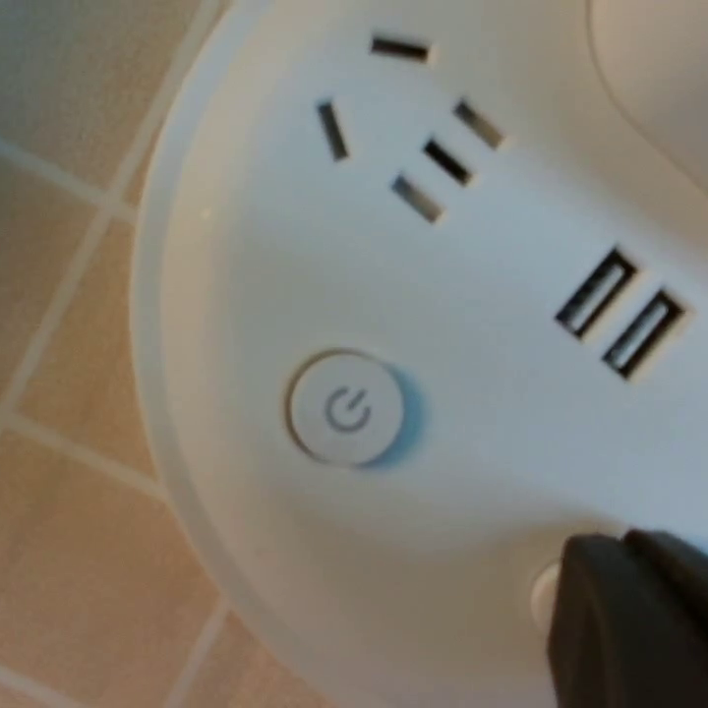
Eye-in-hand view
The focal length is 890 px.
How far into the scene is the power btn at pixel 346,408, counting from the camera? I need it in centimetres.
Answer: 11.5
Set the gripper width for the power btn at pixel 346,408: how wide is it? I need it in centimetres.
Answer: 1.5
